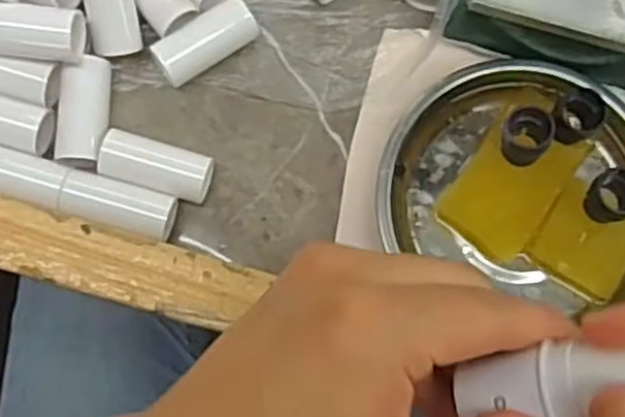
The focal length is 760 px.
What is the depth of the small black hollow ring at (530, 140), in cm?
33.4
